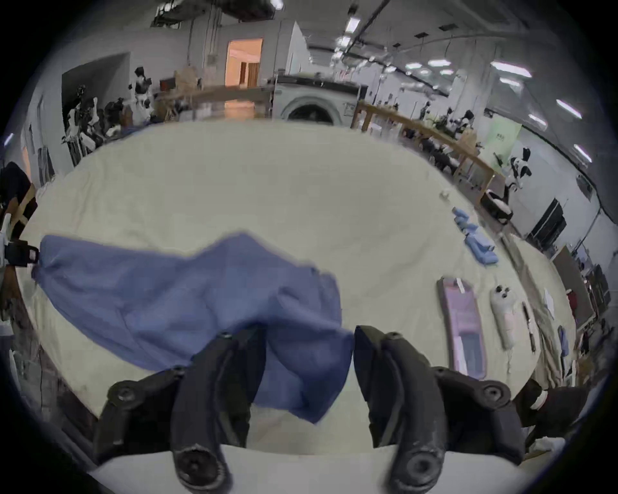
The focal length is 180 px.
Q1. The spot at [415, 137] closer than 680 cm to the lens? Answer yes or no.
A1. Yes.

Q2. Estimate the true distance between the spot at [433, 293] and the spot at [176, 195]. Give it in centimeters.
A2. Roughly 45.4 cm.

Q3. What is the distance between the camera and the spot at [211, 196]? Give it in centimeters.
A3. Roughly 27.6 cm.

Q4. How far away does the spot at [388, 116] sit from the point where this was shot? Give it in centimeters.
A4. Roughly 101.3 cm.

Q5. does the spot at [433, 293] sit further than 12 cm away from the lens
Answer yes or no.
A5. Yes.

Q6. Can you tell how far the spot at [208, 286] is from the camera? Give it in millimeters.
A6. Roughly 106 mm.

